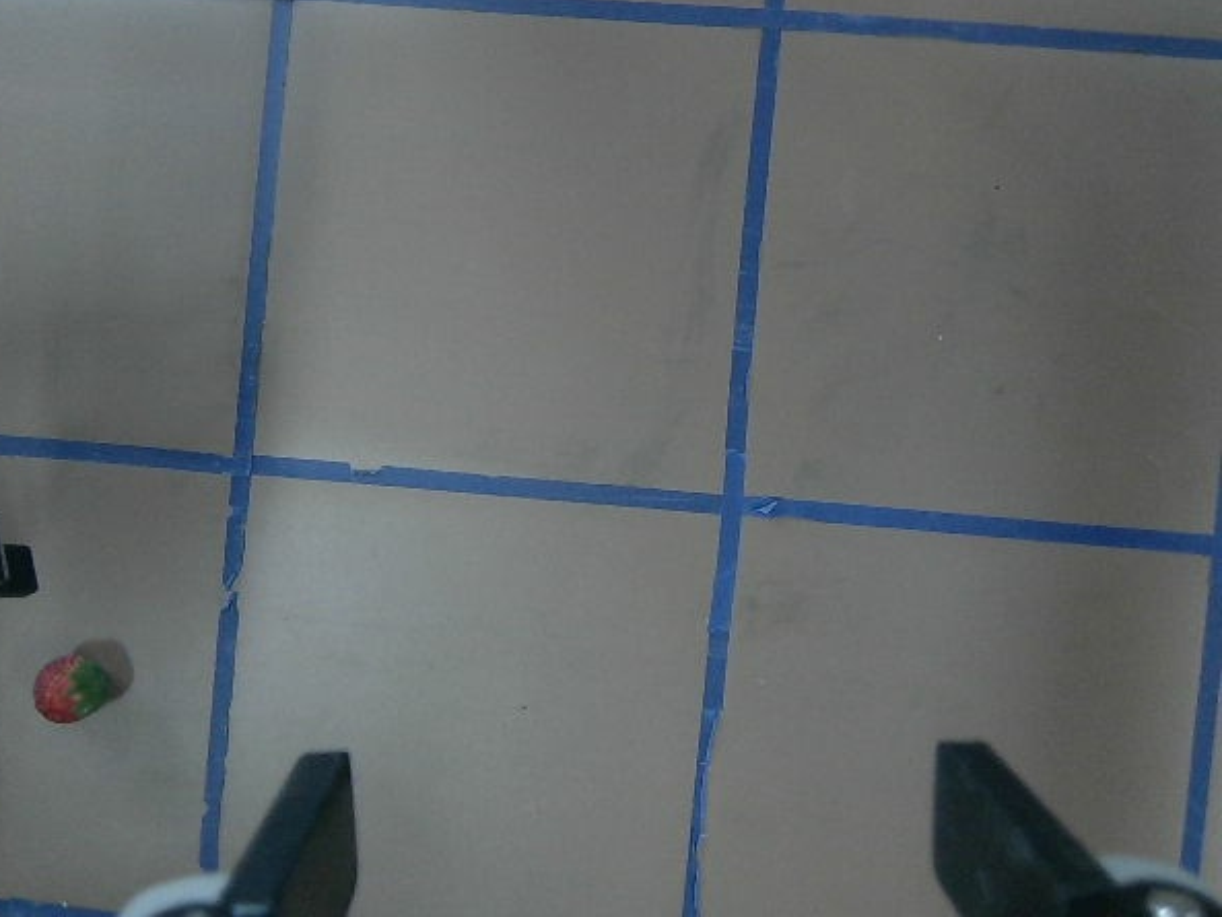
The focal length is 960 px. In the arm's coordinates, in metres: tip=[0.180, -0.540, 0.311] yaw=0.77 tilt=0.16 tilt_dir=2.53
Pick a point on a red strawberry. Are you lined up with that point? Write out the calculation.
Red strawberry: pixel (75, 689)
Spot straight below the gripper: (619, 577)
Gap right in the picture ~ -0.260 m
Gap up in the picture ~ -0.044 m
Picture right, in the arm's axes = (cos(yaw), sin(yaw)) = (cos(0.77), sin(0.77)) = (0.718, 0.696)
Picture up, in the arm's axes = (-sin(yaw), cos(yaw)) = (-0.696, 0.718)
Move = gap right * picture right + gap up * picture up = -0.260 * (0.718, 0.696) + (-0.044) * (-0.696, 0.718) = (-0.156, -0.213) m
Target = tip + move = (0.180, -0.540) + (-0.156, -0.213) = (0.024, -0.753) m
Length of the move = sqrt((-0.156)**2 + (-0.213)**2) = 0.264 m
Lined up (within 0.02 m)? 0.264 >= 0.02, so no
